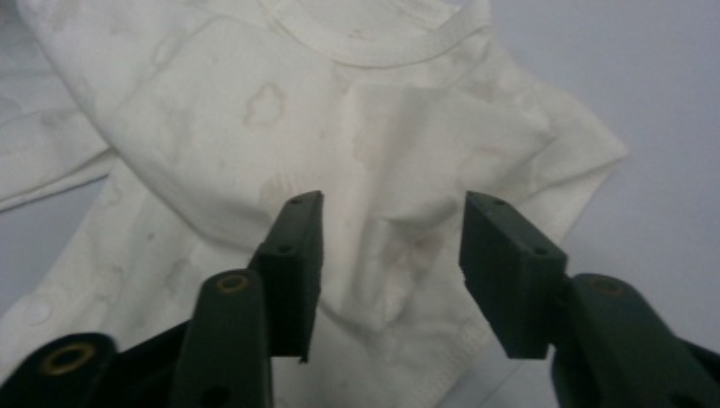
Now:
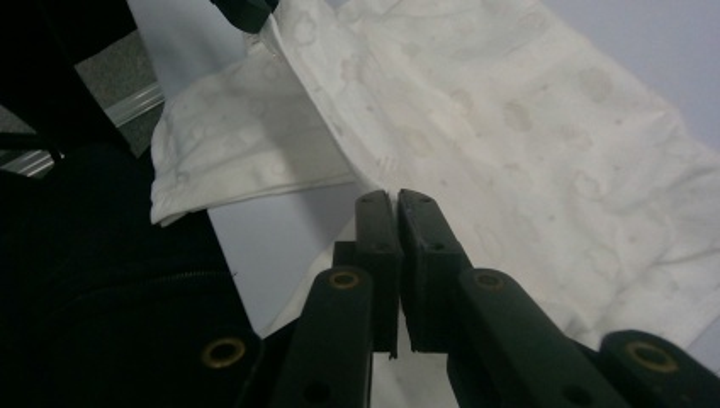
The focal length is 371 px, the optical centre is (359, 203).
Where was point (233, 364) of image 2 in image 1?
on the gripper
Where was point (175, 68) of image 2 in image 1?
out of view
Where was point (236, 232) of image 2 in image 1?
out of view
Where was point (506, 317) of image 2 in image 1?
on the gripper
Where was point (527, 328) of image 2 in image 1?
on the gripper
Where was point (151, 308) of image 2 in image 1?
out of view
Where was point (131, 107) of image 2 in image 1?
out of view
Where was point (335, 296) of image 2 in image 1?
on the gripper
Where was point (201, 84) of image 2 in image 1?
out of view
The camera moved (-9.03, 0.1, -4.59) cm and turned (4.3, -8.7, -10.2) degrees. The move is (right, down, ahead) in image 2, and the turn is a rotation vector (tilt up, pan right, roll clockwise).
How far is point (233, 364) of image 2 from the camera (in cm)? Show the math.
Match in image 1: it moves with the camera, so can't triangulate
Depth ≈ 5.3 cm
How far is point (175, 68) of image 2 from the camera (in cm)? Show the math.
Match in image 1: out of view, so can't triangulate
Depth ≈ 28.2 cm
